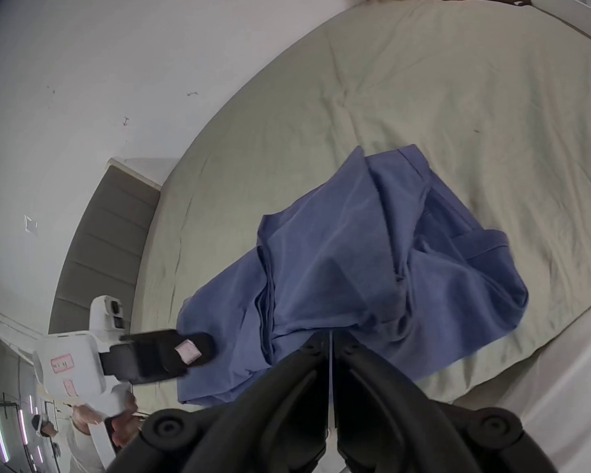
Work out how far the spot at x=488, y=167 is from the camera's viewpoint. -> 14.7cm.
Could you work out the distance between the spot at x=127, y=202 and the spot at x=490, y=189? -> 135.2cm.
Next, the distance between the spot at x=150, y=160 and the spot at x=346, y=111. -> 124.5cm.
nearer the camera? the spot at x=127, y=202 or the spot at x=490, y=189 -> The spot at x=490, y=189.
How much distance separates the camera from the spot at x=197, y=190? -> 61.2cm.
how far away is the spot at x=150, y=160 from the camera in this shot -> 111.7cm.
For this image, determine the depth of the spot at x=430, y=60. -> 23.8cm.
